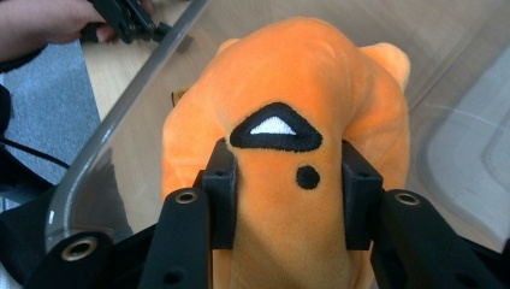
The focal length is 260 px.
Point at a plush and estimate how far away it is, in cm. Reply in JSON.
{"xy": [292, 92], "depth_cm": 8.3}
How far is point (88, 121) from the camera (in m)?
1.063
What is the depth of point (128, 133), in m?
0.270
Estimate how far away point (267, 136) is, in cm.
8.1
